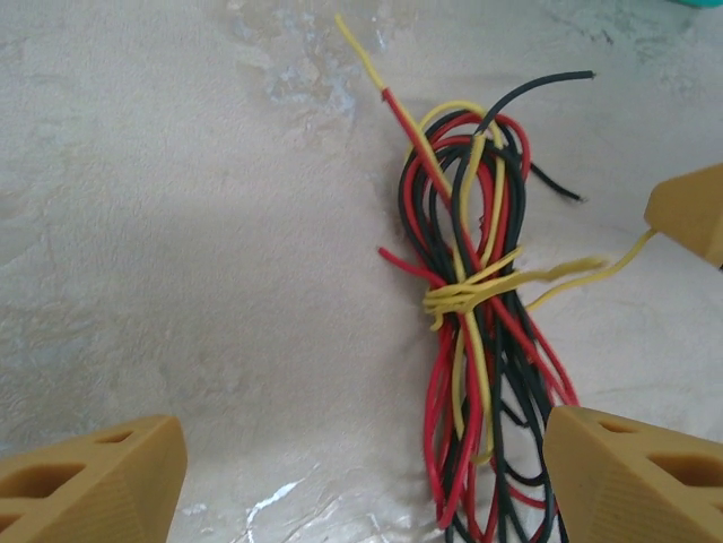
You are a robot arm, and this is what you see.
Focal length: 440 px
Question: Compute the depth of the point at (392, 118) in camera coordinates. (Unit: mm)
Answer: 211

Question: Compute the depth of the point at (255, 57) in camera coordinates. (Unit: mm)
Answer: 189

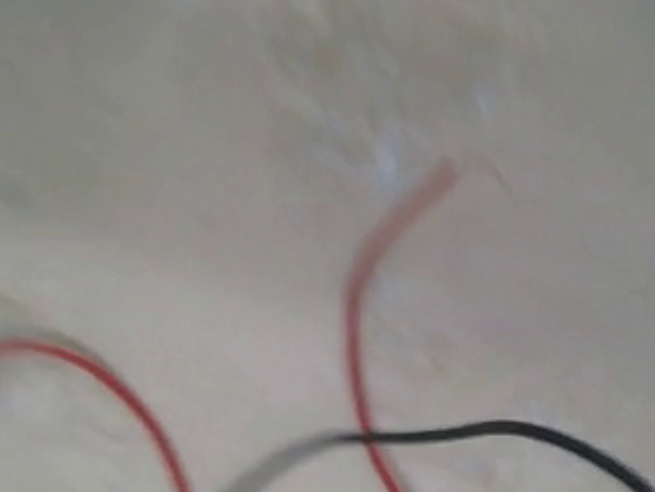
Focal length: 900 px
Question: Compute the depth of the point at (3, 413) in camera coordinates. (Unit: mm)
Answer: 321

Question: Compute the depth of the point at (223, 411) in camera coordinates. (Unit: mm)
Answer: 308

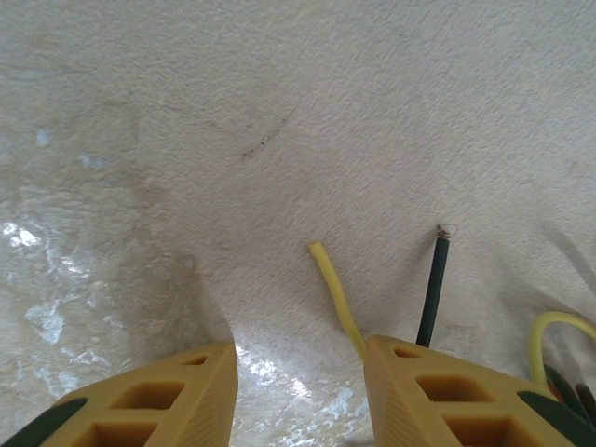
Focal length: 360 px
Question: Compute the depth of the point at (55, 299) in camera coordinates. (Unit: mm)
Answer: 80

Question: Compute the depth of the point at (176, 202) in camera coordinates. (Unit: mm)
Answer: 80

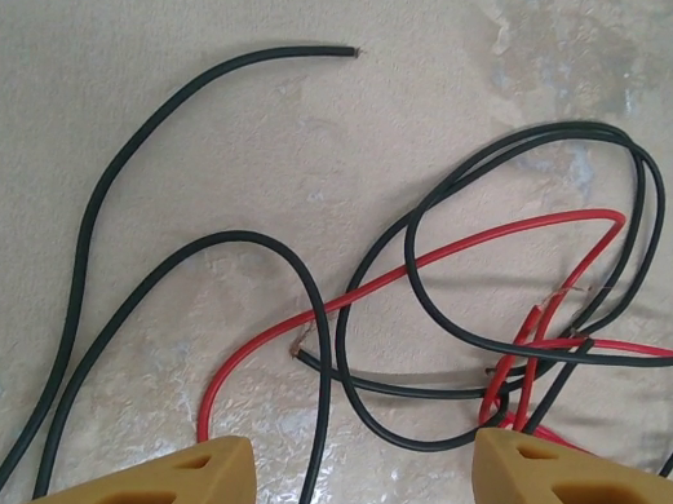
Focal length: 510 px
Question: Compute the depth of the point at (342, 169) in camera coordinates. (Unit: mm)
Answer: 169

Question: Compute the depth of the point at (230, 421) in camera coordinates. (Unit: mm)
Answer: 152

